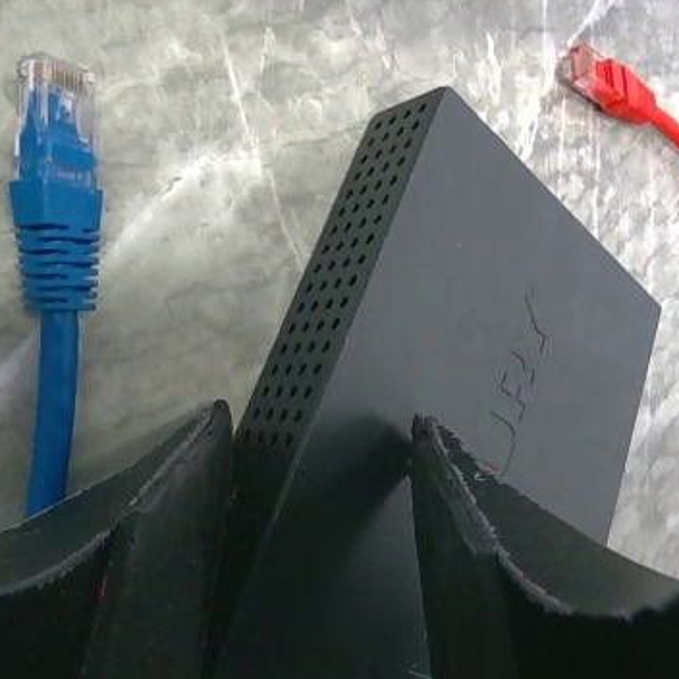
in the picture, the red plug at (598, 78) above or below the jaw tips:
above
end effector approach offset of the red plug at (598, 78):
13.8cm
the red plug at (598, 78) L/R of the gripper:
right
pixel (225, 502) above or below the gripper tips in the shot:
below
